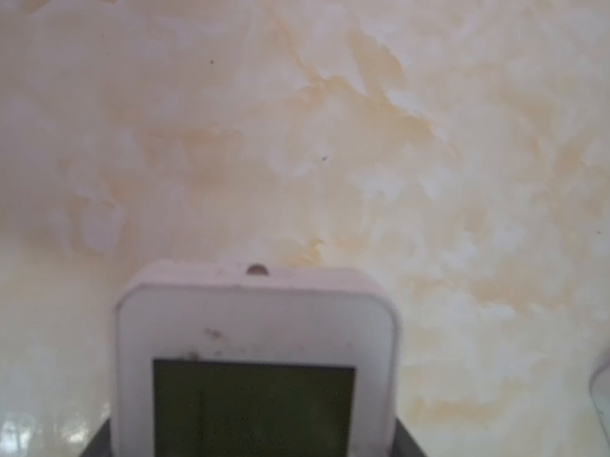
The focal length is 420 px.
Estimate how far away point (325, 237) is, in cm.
15.8
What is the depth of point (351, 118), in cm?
15.4
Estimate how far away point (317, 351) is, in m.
0.068
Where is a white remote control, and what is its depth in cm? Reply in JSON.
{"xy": [254, 320], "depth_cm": 6.6}
